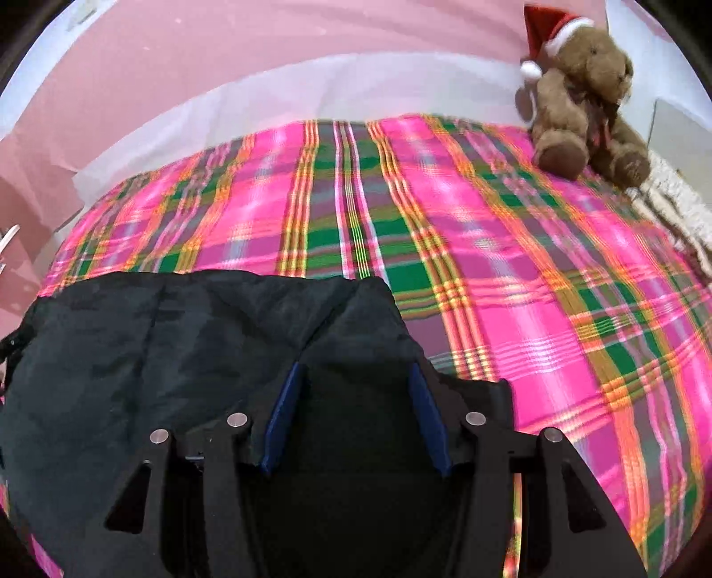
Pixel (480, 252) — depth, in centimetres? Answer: ~25.5 cm
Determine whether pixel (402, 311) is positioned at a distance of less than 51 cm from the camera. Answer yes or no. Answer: yes
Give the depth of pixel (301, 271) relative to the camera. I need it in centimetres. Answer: ~26.4 cm
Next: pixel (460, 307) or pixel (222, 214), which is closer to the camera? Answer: pixel (460, 307)
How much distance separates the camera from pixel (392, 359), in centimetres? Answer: ~13.0 cm
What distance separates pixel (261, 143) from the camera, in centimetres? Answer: ~49.6 cm
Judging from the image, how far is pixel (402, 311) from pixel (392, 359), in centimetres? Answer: ~9.4 cm
